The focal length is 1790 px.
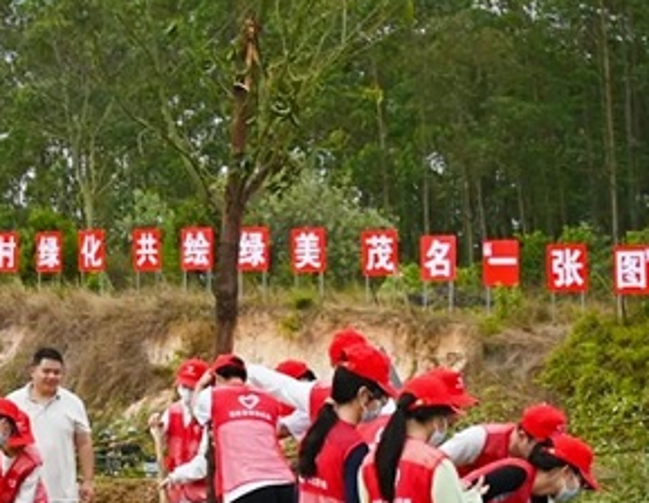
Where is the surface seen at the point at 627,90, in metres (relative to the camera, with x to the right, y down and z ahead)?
(7.20, -3.83, 43.06)

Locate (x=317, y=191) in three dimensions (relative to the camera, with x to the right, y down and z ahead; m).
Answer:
(-0.15, -1.31, 39.26)

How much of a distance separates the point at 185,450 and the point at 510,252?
1730cm

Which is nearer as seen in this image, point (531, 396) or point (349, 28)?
point (349, 28)

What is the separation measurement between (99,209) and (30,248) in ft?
35.0

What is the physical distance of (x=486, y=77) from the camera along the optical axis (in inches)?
1778

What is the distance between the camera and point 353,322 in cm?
2866

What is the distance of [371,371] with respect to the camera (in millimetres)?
6996

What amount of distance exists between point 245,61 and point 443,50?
115 feet

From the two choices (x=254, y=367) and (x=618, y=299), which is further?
(x=618, y=299)

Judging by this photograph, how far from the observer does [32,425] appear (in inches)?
410

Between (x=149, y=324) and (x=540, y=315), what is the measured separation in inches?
271

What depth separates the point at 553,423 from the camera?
7.38 meters

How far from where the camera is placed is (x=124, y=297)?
104ft

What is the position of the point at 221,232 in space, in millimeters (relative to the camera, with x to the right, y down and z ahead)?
(-578, -107, 10002)

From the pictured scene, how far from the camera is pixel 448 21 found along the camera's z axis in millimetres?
45111

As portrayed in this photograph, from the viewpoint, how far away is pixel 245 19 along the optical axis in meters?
9.95

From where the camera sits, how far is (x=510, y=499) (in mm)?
7401

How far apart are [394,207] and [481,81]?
14.0 ft

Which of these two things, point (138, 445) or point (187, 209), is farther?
point (187, 209)

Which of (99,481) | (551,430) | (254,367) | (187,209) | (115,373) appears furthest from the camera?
(187,209)

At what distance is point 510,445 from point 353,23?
382 cm

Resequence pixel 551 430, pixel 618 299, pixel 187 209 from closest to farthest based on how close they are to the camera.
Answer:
pixel 551 430 → pixel 618 299 → pixel 187 209
